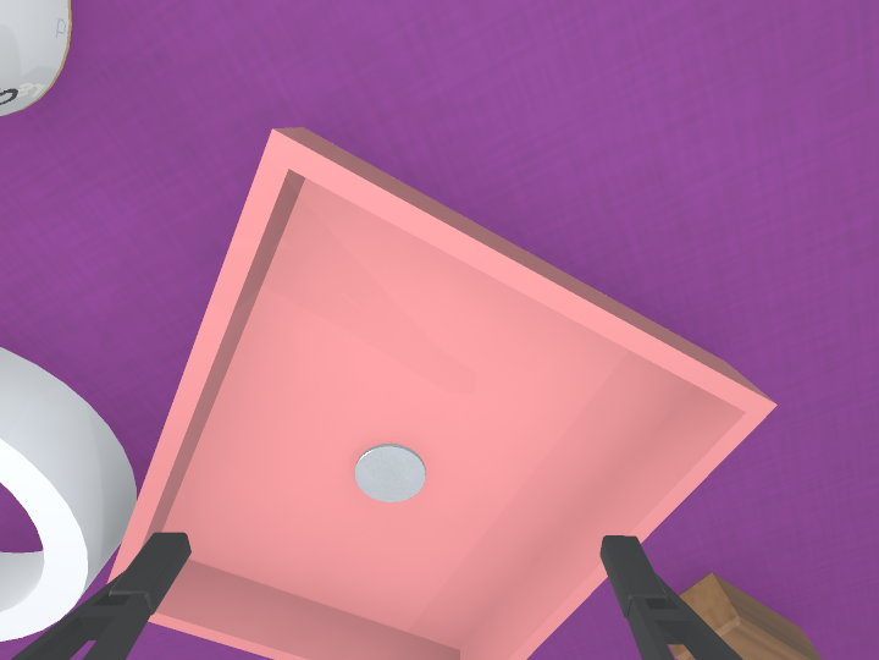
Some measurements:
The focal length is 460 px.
the coin near <390, 472> lateral offset from jaws: Left 0.5cm
offset to the block near <744, 623>, gripper frame: Right 11.3cm, down 5.9cm and forward 2.3cm
the tray near <432, 379> L-R distance from jaws: Right 0.9cm
the spot at pixel <796, 485> left or right of hand: Right
